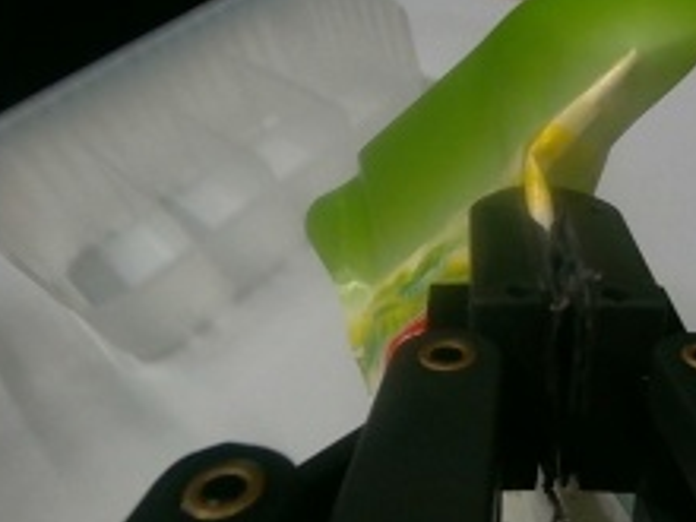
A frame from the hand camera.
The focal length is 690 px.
Operator: Compute the depth of the spot at (574, 343) in camera coordinates. In centimeters, please. A rough figure will do.
Robot: About 8 cm.
Operator: In this photo, does the spot at (621, 200) lie less than 20 cm from the point the shot was taken from?
Robot: No.
Operator: Tell me whether the spot at (488, 64) is closer to the camera than the spot at (330, 349).
Robot: Yes.
Operator: How far is the spot at (26, 495) from me, looking through this camera? In centimeters, please. A rough figure will do.
Robot: About 34 cm.
Operator: What is the distance between the camera and the spot at (112, 143)? In centimeters, please. A rough figure will do.
Robot: About 45 cm.
Operator: I'd like the distance from the camera to the spot at (99, 321). In centimeters, please. A rough figure will do.
Robot: About 35 cm.
Operator: Straight-line distance, the spot at (112, 143) to the spot at (488, 64)? In centimeters, please. A rough figure will do.
Robot: About 35 cm.
